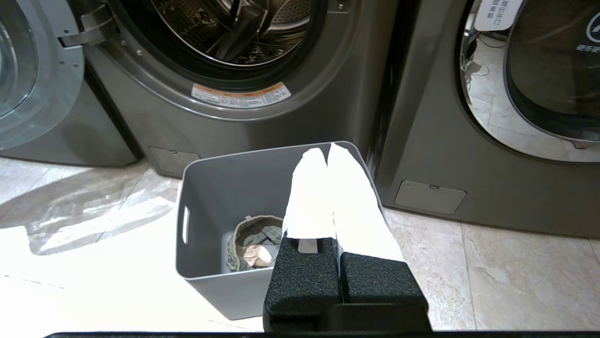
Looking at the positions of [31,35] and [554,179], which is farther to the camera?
[554,179]

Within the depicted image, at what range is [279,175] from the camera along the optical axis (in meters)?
0.704

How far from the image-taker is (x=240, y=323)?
69.8 centimetres

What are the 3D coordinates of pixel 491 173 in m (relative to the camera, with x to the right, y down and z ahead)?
(0.433, 0.007, 0.684)

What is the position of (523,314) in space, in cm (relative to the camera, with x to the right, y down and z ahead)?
(52.5, 34.0, 70.4)

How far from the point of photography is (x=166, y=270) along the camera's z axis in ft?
2.566

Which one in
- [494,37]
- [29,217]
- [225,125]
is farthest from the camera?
[29,217]

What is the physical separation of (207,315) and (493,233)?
0.788 m

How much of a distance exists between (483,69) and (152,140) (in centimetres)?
80.3

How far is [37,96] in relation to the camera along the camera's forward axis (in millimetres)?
603

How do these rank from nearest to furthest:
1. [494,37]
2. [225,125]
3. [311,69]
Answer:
1. [494,37]
2. [311,69]
3. [225,125]

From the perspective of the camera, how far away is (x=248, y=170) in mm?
676

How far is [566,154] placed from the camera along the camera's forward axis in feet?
1.919

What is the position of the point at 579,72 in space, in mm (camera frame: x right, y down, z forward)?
(456, -162, 489)

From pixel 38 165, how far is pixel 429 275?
51.08 inches

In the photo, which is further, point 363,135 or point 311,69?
point 363,135

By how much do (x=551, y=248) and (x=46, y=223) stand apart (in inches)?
56.43

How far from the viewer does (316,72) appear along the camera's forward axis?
0.630m

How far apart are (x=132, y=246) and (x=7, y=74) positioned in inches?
18.93

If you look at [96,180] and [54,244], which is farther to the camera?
[96,180]

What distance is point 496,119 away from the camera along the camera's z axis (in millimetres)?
564

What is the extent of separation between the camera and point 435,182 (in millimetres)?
752

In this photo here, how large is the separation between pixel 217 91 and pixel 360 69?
0.338 meters
